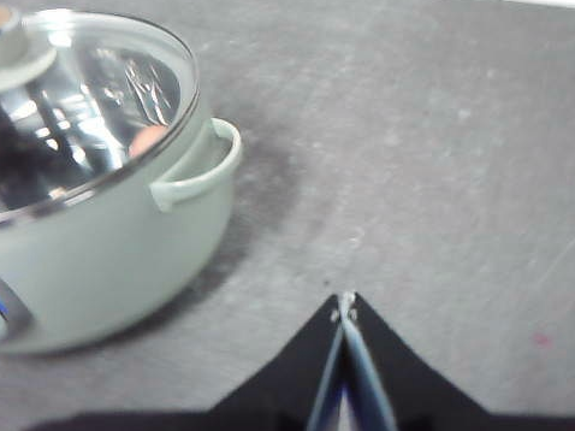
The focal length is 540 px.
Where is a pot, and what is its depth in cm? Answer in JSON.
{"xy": [95, 230], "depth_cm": 30.8}
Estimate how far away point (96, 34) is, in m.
0.42
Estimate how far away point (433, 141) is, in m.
0.53
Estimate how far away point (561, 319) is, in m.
0.39
